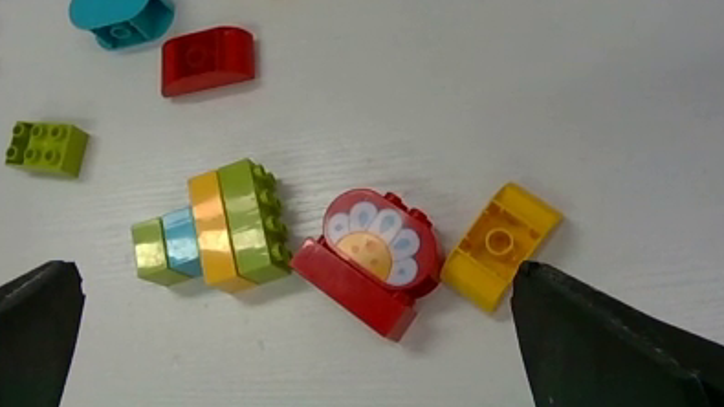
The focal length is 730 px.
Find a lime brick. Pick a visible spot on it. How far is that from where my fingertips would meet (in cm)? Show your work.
Where the fingertips would meet: at (292, 278), depth ≈ 14.9 cm
Lime brick: at (46, 149), depth ≈ 46.4 cm
Ahead = object depth - fingertip depth = 46.4 - 14.9 = 31.5 cm
Right of the fingertips ≈ -15.8 cm
Down from the fingertips ≈ -3.8 cm
Straight-line distance = √(ahead² + right² + down²) = √(31.5² + (-15.8)² + (-3.8)²) = 35.4 cm
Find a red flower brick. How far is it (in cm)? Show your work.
Pixel: (371, 263)
Edges: (325, 221), (427, 292)
Size in the image = √((427 - 325)² + (292 - 221)²) = 124 px
Real size ≈ 6.2 cm
Depth = focal length · real size / size in the image = 730 · 6.2 / 124 = 36.5 cm
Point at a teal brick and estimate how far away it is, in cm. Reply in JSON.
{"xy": [120, 10], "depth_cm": 46.5}
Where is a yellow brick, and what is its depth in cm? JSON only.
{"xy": [501, 244], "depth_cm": 35.7}
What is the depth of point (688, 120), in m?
0.358
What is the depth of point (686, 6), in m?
0.374
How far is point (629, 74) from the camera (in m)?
0.374
